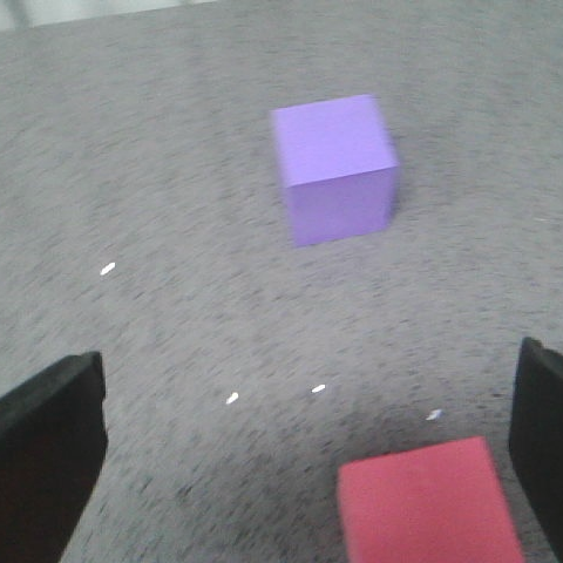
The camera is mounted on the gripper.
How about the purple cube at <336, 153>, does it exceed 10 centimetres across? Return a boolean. false
